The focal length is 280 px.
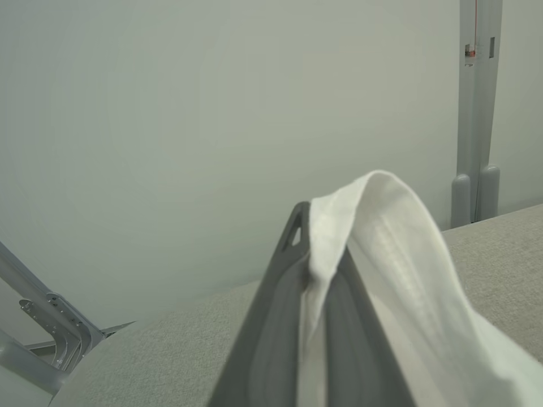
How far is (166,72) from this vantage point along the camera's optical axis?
467mm

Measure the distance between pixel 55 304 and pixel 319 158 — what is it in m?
0.721

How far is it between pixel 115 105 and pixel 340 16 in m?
0.406

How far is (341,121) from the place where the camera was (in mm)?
501

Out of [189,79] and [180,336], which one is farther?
[189,79]

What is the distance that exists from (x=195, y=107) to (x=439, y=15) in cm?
43.9

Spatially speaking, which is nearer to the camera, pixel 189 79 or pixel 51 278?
pixel 189 79

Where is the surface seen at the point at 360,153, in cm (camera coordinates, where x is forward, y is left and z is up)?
(53.2, -17.8, 10.0)

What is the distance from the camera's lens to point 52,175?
56.4 cm

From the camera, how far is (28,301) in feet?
2.181

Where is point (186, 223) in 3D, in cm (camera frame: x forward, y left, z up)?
(62.1, 18.2, -4.2)

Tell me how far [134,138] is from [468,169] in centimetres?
67.5

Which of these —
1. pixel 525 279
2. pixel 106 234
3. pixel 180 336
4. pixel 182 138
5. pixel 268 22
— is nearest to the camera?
pixel 525 279

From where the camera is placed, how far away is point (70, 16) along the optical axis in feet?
1.417

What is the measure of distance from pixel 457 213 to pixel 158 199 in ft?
2.184

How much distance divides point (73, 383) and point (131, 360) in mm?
81

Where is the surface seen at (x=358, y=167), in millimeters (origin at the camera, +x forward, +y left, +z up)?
(547, -179, 74)

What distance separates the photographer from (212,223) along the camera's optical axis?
0.620 meters

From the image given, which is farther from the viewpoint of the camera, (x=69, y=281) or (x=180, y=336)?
(x=69, y=281)

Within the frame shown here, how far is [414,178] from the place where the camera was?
559 mm

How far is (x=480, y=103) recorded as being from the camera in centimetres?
47.8

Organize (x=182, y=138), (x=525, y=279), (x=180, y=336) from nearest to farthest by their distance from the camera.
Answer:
(x=525, y=279), (x=180, y=336), (x=182, y=138)

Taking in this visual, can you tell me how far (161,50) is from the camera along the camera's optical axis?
45.0cm
